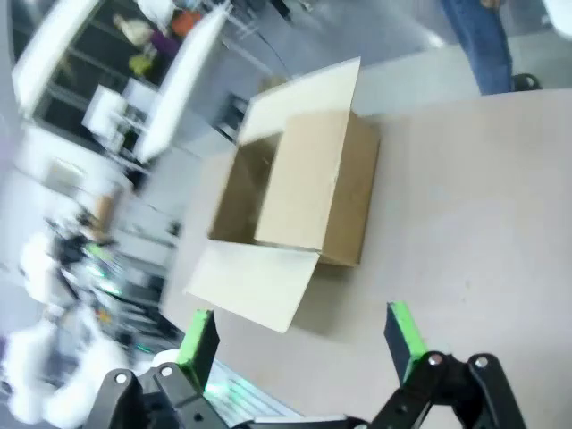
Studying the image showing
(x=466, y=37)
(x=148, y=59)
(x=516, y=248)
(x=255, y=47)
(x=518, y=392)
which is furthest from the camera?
(x=148, y=59)

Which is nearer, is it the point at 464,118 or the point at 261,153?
the point at 464,118

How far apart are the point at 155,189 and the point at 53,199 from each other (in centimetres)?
175.4

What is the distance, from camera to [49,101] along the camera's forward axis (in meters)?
3.75

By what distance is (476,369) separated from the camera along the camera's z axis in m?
0.08

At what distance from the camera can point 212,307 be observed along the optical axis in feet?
2.72

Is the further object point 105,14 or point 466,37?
point 105,14

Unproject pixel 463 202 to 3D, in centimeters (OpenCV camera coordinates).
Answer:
(26.2, -2.8, 43.3)

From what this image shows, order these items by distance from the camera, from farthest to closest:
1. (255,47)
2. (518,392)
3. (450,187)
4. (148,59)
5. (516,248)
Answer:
(148,59)
(255,47)
(450,187)
(516,248)
(518,392)

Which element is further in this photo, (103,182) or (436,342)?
(103,182)

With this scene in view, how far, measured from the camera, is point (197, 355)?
10.7 cm

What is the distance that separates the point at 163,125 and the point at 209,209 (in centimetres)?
110.3

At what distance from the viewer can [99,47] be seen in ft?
13.28

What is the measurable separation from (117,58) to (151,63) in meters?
0.59

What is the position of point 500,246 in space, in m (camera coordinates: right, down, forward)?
(0.290, 0.034, 0.373)

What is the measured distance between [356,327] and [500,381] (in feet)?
1.48

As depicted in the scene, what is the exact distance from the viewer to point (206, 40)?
1846 millimetres

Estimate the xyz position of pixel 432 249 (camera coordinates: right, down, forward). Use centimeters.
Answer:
(21.6, 4.3, 44.9)

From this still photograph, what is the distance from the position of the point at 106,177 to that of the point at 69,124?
41.89 inches

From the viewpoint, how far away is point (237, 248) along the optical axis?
0.64 meters

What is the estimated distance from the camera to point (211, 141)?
130.87 inches

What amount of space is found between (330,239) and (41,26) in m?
5.67

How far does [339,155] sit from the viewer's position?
50.0 cm
